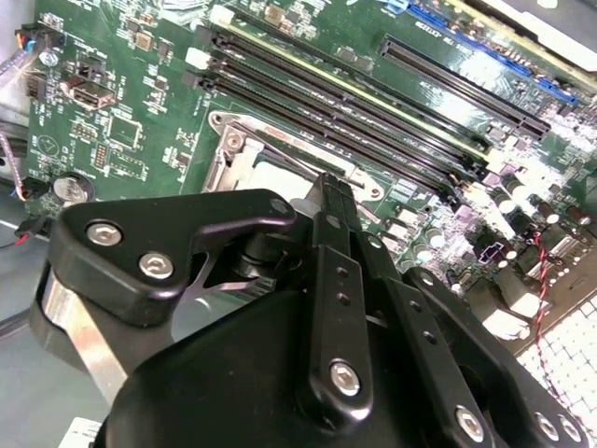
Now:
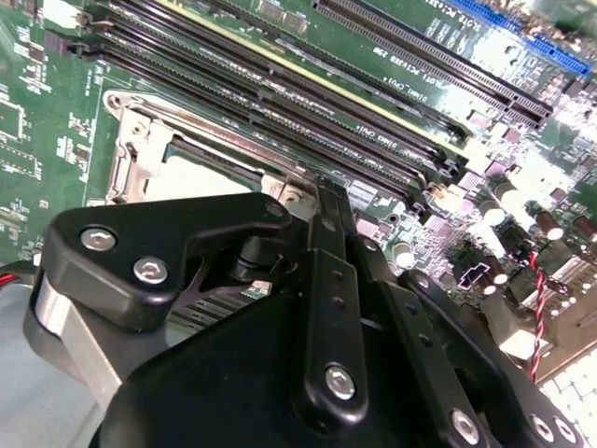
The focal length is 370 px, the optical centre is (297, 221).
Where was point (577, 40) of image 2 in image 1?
[568, 89]
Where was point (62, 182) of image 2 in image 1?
[162, 183]
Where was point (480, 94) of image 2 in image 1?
[497, 115]
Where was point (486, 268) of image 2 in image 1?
[500, 246]
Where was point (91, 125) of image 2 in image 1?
[195, 137]
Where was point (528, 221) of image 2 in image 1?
[531, 210]
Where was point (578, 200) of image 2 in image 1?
[569, 193]
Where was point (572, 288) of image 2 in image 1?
[566, 261]
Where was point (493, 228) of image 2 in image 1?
[505, 215]
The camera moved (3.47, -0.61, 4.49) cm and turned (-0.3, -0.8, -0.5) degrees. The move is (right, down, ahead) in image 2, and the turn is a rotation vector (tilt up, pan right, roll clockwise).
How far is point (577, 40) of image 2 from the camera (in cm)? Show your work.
Same point in image 1: (568, 89)
Lens distortion: small
With the camera's turn undone = (568, 89) rotated by (0.3, 0.8, 0.5) degrees = (578, 88)
Disparity in y = 88 - 40 = 48 px
Pixels from centre = 88 - 221 = -133 px
Depth = (focal length * move down - pixels from centre * move ahead) / disparity = (370 * (-0.61) - (-133) * 4.49) / 48 = (-225.7 - (-597.17)) / 48 = 371.47 / 48 = 7.7 cm
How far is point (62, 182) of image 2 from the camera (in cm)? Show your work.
Same point in image 1: (162, 183)
Lens distortion: small
With the camera's turn undone = (162, 183) rotated by (0.3, 0.8, 0.5) degrees = (168, 180)
Disparity in x = 168 - 62 = 106 px
Pixels from centre = 168 - 297 = -129 px
Depth = (focal length * move right - pixels from centre * move ahead) / disparity = (370 * 3.47 - (-129) * 4.49) / 106 = (1283.9 - (-579.21)) / 106 = 1863.11 / 106 = 17.6 cm
